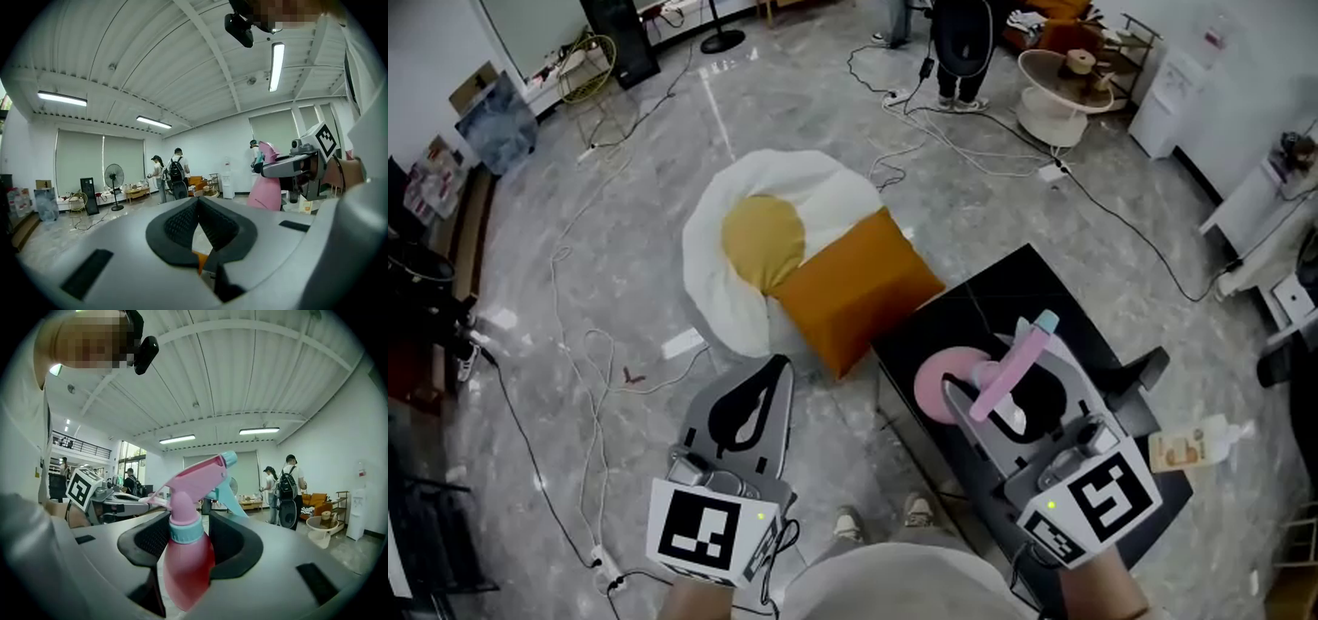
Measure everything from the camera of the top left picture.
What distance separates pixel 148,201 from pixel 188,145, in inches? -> Estimated: 103.2 in.
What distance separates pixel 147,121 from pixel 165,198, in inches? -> Estimated: 92.5 in.
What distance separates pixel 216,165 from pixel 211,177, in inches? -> Estimated: 19.2 in.
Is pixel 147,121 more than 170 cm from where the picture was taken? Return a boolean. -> true
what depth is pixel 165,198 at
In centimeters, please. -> 264.3 cm, roughly.
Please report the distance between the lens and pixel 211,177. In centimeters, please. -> Roughly 322.9 cm.
